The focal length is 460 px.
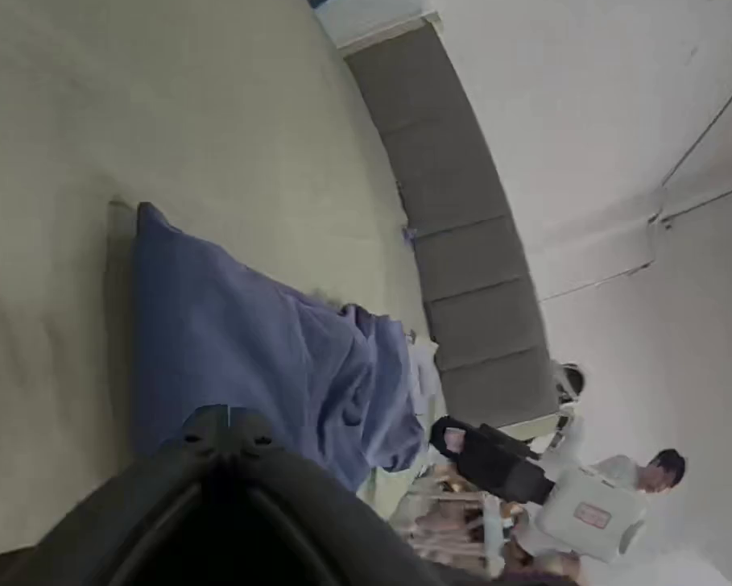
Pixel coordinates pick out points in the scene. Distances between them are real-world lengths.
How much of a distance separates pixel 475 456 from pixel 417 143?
937 millimetres

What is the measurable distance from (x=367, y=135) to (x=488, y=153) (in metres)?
0.34

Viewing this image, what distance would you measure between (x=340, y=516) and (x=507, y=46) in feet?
6.12

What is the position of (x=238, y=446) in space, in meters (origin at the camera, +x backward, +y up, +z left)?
(-0.091, -0.033, 0.025)

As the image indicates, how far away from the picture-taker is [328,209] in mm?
524

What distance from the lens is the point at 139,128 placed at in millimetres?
186

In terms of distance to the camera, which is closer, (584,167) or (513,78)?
(513,78)

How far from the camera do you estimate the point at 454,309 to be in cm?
109.1

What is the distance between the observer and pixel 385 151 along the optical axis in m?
1.18

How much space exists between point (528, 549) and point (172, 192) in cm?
42.2

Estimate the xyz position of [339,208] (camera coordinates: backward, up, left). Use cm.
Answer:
(-58.3, 10.8, 3.3)

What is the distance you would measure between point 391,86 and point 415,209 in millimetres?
378

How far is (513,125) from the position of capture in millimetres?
2185

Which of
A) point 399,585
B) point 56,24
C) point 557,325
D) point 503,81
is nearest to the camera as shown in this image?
point 399,585

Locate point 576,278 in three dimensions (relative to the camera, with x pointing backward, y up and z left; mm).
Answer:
(-4563, 83, -2208)

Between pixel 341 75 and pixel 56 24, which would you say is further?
pixel 341 75

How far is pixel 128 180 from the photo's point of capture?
0.17 m

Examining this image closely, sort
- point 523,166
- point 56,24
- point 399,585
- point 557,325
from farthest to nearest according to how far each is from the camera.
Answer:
point 557,325
point 523,166
point 56,24
point 399,585

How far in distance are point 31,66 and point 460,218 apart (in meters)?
1.07

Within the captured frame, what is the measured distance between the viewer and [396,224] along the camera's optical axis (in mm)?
1006

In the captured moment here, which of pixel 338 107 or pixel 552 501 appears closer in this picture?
pixel 552 501

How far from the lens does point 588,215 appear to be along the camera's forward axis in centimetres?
400.5

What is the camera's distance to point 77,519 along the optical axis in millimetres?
62
